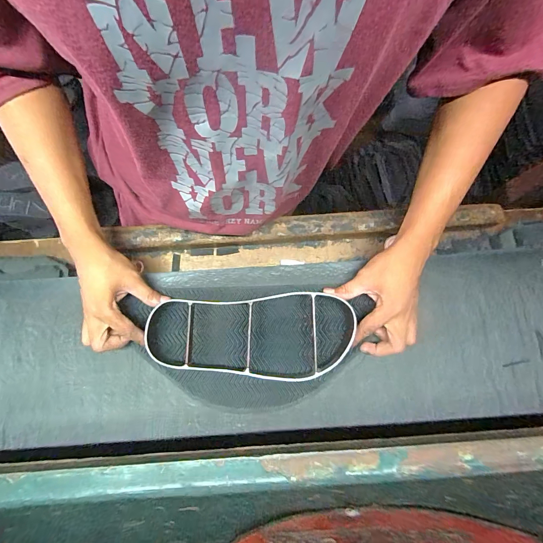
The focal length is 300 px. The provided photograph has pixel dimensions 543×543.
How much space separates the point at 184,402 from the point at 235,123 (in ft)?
1.152

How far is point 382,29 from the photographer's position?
0.199m

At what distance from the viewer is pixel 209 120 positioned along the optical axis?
26.4 centimetres

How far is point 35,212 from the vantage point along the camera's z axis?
0.988 m

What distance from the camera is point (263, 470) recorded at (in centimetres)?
31.0

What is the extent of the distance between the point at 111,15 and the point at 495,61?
14.20 inches

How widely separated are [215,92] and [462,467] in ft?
1.370

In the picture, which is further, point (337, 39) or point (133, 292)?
point (133, 292)

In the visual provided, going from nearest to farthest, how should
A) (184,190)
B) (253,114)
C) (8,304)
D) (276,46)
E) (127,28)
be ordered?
(127,28) < (276,46) < (253,114) < (184,190) < (8,304)

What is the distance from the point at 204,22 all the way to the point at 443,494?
1.373 feet

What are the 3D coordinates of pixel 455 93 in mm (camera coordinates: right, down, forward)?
(209, -204, 356)

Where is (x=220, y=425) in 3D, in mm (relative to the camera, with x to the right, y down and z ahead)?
(-70, 206, 407)

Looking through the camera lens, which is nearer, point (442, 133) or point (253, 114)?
point (253, 114)

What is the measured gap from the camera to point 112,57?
0.633 ft

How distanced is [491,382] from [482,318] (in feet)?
0.284

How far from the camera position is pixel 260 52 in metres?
0.203

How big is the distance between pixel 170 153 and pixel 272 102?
0.408 feet

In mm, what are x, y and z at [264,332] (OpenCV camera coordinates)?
(-12, 86, 429)

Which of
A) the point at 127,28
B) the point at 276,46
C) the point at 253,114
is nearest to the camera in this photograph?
the point at 127,28

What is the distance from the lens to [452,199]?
0.385 m

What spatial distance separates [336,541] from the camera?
228mm

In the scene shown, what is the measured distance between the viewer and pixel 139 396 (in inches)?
16.06

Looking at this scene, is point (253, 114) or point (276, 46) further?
point (253, 114)
